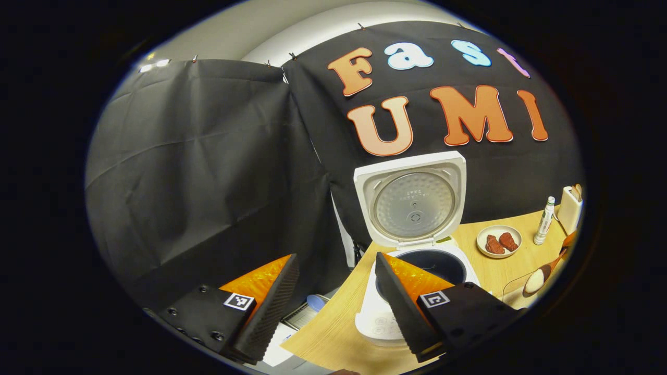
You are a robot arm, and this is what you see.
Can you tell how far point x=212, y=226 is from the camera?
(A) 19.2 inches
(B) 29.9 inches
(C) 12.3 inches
(A) 19.2 inches
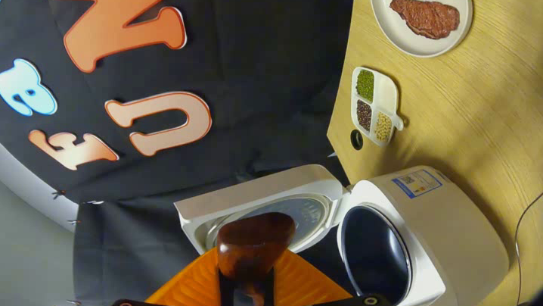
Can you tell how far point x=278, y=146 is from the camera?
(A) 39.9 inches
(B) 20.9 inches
(A) 39.9 inches
